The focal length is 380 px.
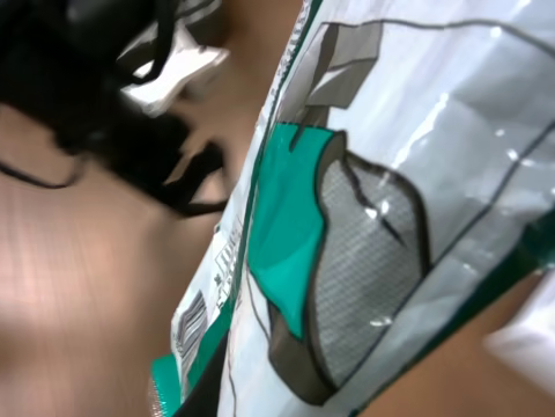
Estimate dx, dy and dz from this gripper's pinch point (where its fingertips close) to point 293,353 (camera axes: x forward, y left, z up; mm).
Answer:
(-34, -8, 11)

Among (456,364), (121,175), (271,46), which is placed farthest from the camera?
(271,46)

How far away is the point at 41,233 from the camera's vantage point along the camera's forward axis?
16.67 inches

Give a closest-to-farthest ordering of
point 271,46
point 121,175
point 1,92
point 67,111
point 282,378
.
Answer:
1. point 282,378
2. point 1,92
3. point 67,111
4. point 121,175
5. point 271,46

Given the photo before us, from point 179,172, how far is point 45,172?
290 mm

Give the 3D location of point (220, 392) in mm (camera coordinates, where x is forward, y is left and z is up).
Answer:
(66, 10, -33)

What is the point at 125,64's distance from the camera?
0.772 feet

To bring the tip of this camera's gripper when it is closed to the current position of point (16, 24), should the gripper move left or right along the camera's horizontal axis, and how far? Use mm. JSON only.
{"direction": "left", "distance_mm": 128}

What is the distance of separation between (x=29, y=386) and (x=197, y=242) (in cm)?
21.7

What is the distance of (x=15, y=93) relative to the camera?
0.653ft

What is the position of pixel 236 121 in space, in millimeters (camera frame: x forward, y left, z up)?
(476, 53, 111)

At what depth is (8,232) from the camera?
426 mm

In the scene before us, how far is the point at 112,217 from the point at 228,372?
1.314 feet

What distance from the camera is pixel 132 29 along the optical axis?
214mm

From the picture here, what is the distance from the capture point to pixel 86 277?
399 mm

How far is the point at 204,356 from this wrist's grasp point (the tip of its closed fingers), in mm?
43

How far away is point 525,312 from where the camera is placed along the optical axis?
1.068 feet

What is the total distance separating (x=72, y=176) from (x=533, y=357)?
522 millimetres

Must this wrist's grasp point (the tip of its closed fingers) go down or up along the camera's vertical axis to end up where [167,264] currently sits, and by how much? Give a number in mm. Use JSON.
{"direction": "down", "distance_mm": 26}

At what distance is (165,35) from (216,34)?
1.100 ft

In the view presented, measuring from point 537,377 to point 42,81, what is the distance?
44.7cm

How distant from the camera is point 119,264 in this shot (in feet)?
1.32

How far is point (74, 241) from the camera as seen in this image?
16.43 inches

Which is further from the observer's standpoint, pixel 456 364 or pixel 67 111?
pixel 456 364

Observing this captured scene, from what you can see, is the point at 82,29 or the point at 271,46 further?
the point at 271,46

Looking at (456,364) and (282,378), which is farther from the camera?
(456,364)

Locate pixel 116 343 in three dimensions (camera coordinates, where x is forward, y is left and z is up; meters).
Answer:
(0.369, 0.163, -0.136)
